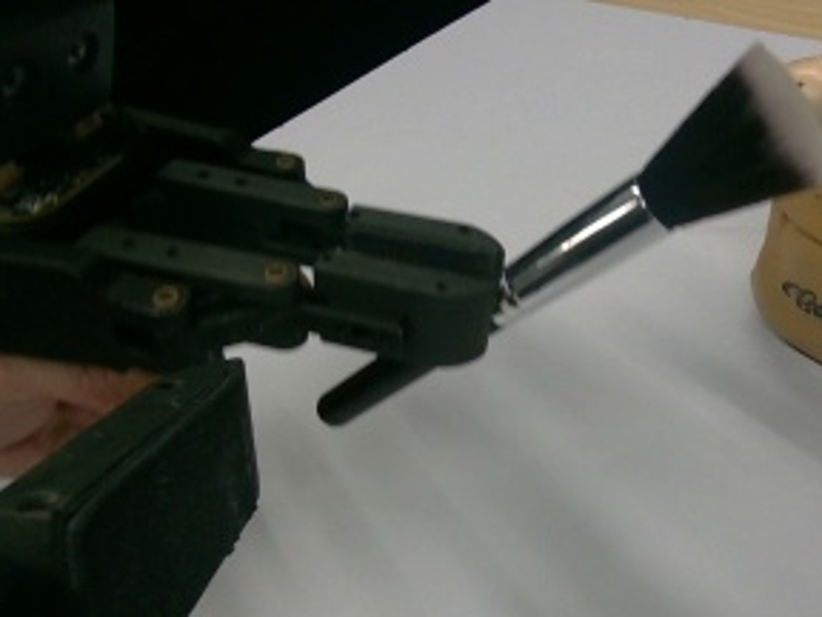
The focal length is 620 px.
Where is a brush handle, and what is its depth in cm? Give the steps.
Position in the image: (615, 227)
Edge pixels: (557, 231), (583, 278)
Size in the image = sqrt((583 - 557)**2 + (278 - 231)**2) = 54 px
True size ~ 1.2 cm
Distance from the camera = focal length * true size / size in the image = 620 * 1.2 / 54 = 13.8 cm
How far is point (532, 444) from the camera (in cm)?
23.0
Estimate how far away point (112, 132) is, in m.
0.15
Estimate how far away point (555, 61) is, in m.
0.43
